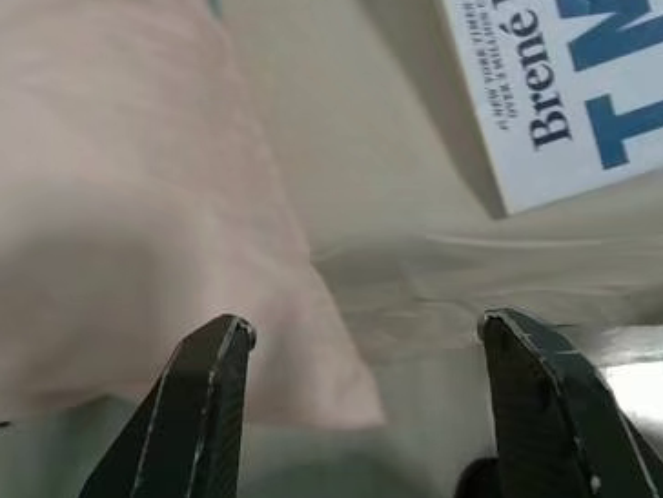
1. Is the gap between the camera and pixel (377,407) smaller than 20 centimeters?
No.
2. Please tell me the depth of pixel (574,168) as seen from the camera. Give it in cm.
About 26.5 centimeters.
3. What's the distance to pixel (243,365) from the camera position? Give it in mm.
About 105 millimeters.
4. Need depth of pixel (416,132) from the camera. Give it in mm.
About 287 millimeters.
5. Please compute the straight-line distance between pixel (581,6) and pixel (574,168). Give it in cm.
About 5.5 centimeters.
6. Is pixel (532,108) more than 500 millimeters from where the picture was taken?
No.
